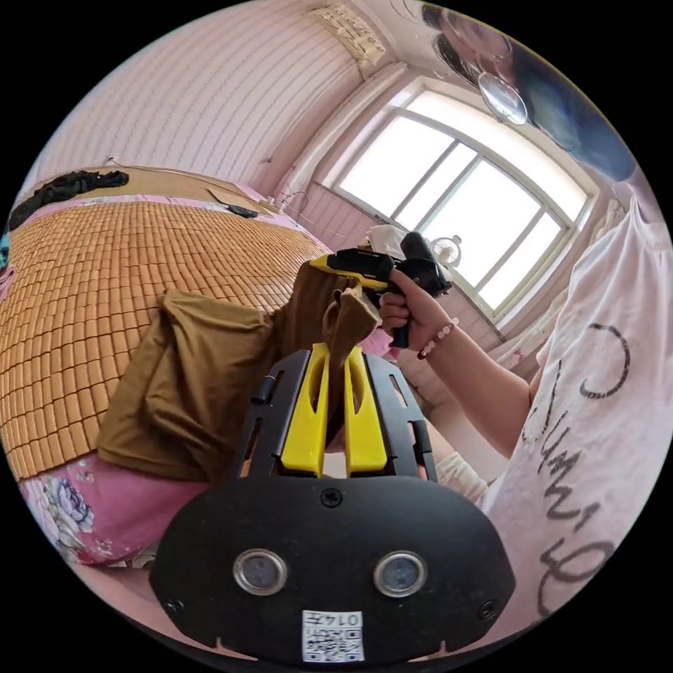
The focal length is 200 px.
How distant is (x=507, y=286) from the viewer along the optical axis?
48.42 inches

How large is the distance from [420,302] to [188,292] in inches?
14.70

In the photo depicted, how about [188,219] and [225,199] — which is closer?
[188,219]

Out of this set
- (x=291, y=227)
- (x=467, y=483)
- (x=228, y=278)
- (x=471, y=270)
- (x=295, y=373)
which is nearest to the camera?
(x=295, y=373)

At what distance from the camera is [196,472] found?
157 mm

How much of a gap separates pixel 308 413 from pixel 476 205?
198.1 centimetres

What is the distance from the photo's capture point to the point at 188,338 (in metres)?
0.239

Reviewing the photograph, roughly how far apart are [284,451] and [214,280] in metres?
0.438

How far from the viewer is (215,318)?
0.291 m

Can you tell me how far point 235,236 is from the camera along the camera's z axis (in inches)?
22.87

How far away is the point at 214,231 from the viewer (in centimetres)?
51.9

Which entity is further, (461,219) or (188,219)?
(461,219)

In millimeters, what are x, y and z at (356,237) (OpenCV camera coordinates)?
(156, -932, 1581)

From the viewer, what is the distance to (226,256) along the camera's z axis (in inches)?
18.36

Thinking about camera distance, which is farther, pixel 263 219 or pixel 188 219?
pixel 263 219

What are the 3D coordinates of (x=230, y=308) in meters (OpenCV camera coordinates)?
(-0.192, -0.063, 0.318)

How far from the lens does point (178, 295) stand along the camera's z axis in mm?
268

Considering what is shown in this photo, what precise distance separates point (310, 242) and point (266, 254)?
52.6 centimetres

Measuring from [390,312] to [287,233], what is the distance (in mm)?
932

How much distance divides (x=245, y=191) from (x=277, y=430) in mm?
1806

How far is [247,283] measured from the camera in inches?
17.23

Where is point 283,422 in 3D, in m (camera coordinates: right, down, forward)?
(-0.022, 0.031, 0.072)

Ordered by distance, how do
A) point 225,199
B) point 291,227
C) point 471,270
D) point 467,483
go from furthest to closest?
point 471,270 → point 291,227 → point 225,199 → point 467,483
